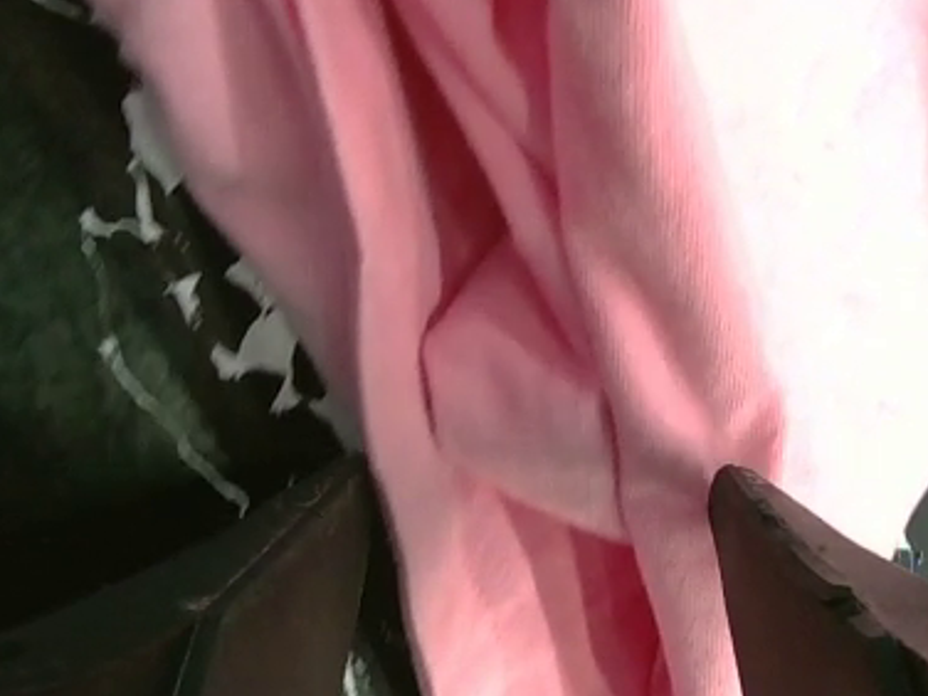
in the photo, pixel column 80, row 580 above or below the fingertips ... below
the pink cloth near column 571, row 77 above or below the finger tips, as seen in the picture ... above
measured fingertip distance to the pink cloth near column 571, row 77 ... 6 centimetres
